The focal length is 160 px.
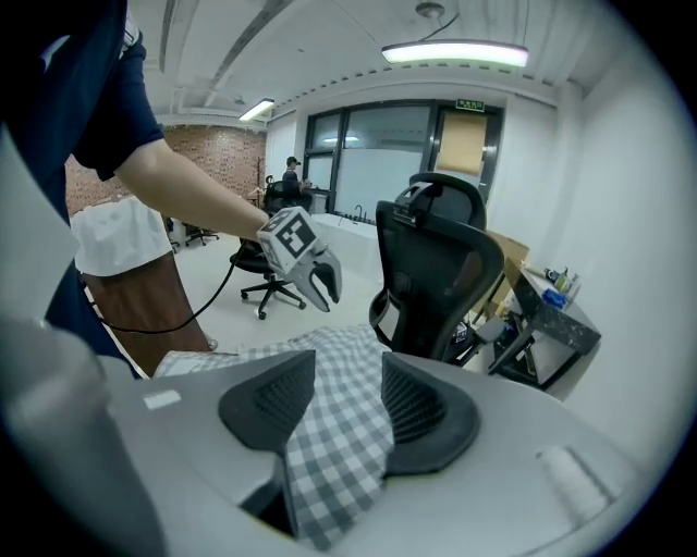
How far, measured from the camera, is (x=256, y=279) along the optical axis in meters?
1.818

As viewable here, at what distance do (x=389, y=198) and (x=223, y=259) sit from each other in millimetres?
2711

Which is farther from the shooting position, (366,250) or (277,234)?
(366,250)

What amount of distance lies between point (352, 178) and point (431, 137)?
58.02 inches

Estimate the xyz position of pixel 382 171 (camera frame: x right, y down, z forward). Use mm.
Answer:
(531, -1644, 2372)

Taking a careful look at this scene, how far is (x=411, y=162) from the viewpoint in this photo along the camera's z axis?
2.083 m

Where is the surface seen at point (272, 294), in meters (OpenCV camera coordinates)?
(-0.813, 0.222, 1.637)

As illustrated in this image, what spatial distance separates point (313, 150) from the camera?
2956 millimetres

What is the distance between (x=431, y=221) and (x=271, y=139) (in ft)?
15.511

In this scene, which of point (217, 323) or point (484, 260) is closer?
point (484, 260)

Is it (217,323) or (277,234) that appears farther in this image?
(217,323)

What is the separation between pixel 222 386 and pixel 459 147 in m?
2.803

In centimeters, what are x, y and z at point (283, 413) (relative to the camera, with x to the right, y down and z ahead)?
(-3.9, 8.3, 7.6)

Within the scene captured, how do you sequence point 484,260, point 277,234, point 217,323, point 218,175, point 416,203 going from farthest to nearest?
point 218,175 → point 217,323 → point 416,203 → point 484,260 → point 277,234

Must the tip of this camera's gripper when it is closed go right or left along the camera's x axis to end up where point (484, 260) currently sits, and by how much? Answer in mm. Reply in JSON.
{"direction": "right", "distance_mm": 300}

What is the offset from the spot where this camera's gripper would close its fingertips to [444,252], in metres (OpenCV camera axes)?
(0.263, -0.108, 0.298)

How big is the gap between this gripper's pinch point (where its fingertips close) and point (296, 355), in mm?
29

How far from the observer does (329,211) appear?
3191 millimetres

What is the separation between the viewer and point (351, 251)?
2.272 metres

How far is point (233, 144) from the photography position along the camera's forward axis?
277.7cm

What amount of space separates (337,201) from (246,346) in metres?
2.860

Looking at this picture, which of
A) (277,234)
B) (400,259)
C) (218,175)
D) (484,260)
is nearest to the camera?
(277,234)

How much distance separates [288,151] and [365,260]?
10.013 feet

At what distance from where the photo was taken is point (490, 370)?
0.759 meters

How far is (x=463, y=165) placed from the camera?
66.98 inches

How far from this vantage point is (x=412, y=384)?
0.077 m

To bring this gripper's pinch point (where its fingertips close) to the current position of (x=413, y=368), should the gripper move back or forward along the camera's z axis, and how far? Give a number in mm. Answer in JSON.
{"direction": "back", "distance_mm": 24}
